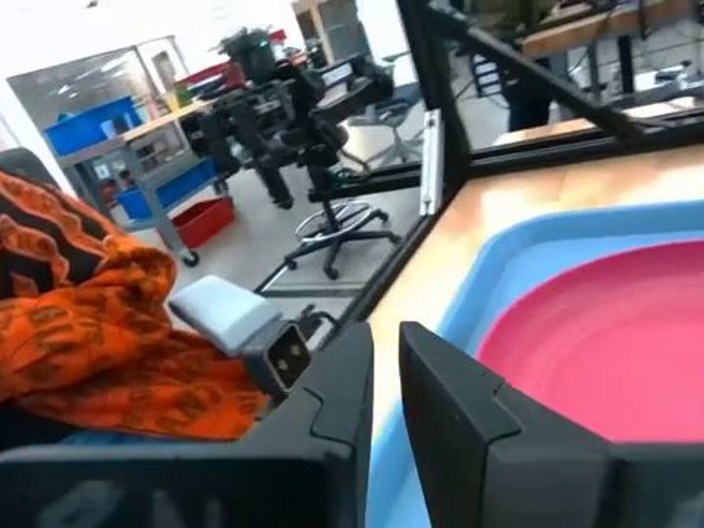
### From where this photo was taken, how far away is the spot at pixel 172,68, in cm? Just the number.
463.8

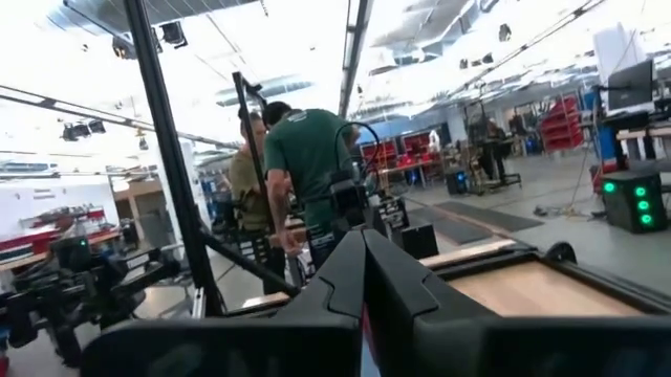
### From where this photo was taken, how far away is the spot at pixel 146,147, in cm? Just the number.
462.6

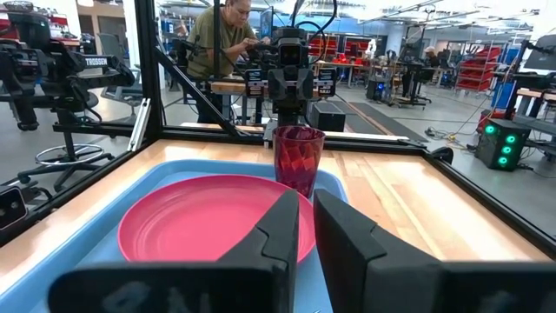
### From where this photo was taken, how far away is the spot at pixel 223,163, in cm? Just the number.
56.2

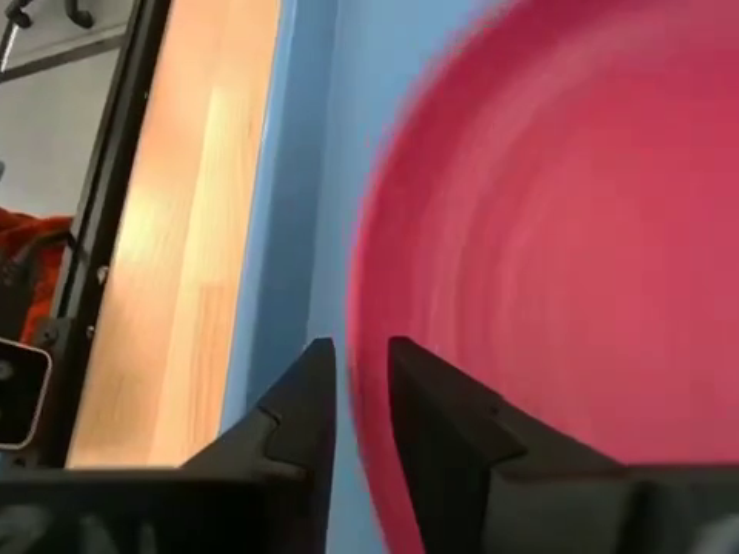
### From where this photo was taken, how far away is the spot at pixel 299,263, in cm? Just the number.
19.6

